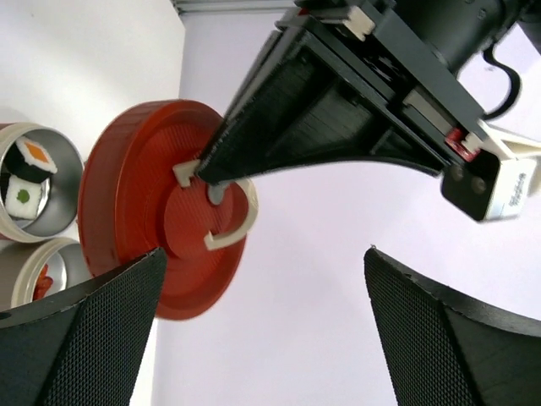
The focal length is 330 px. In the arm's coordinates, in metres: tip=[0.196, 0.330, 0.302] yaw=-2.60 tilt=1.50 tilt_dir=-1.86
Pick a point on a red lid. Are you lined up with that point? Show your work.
Red lid: at (136, 209)
Where the gripper would land if lowered straight down: left of the picture
Gap right in the picture ≈ -0.008 m (as if seen from straight overhead; perspective puts the point's pixel right of the landing spot)
Gap up in the picture ≈ 0.019 m
Picture right, in the arm's axes = (cos(yaw), sin(yaw)) = (cos(-2.60), sin(-2.60)) = (-0.857, -0.516)
Picture up, in the arm's axes = (-sin(yaw), cos(yaw)) = (0.516, -0.857)
Move = gap right × picture right + gap up × picture up = -0.008 × (-0.857, -0.516) + 0.019 × (0.516, -0.857) = (0.017, -0.012) m
Goal = tip + move = (0.196, 0.330) + (0.017, -0.012) = (0.213, 0.318) m
Distance to move = √(0.017² + (-0.012)²) = 0.021 m
Lined up (within 0.02 m)? 0.021 ≥ 0.02, so no
